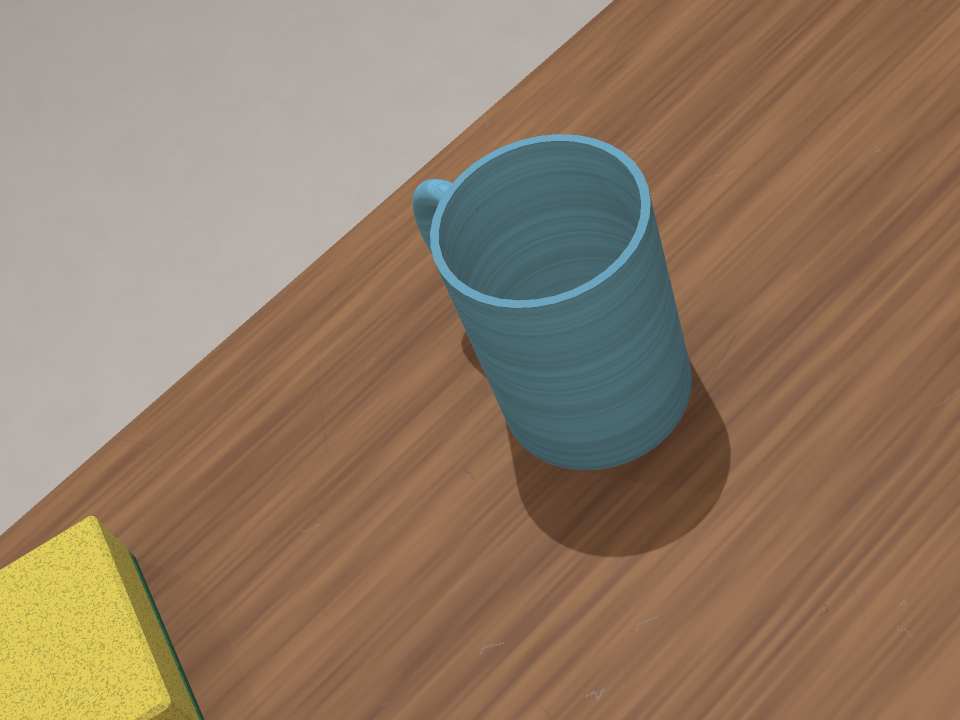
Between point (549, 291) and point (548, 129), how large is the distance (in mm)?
113

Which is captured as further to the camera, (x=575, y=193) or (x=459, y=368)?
(x=459, y=368)

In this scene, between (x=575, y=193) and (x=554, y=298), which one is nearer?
(x=554, y=298)

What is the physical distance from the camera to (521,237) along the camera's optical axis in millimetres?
497

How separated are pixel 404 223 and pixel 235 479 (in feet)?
0.45

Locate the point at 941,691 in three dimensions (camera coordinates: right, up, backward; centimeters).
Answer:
(14.3, -10.3, -42.4)

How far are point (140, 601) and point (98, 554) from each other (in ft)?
0.07

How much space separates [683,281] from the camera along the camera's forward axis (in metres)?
0.54

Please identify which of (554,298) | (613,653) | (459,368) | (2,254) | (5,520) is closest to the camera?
(554,298)

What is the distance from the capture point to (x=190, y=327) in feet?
5.64

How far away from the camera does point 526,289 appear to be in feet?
1.70

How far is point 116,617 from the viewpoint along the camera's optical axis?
475mm

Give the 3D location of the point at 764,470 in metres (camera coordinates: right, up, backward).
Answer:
(0.101, -0.039, -0.483)

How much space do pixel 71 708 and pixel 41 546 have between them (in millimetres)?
69

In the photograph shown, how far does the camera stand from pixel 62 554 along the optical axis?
49.7 cm

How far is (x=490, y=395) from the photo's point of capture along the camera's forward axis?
533mm

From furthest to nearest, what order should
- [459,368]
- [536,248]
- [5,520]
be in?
[5,520]
[459,368]
[536,248]

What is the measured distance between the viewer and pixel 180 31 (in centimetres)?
208.1

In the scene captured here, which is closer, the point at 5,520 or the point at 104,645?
the point at 104,645

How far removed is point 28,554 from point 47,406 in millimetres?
1261

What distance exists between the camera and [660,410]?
1.601 ft

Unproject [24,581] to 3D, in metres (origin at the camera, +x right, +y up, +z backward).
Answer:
(-0.165, -0.080, -0.494)

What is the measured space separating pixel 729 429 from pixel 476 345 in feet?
0.33
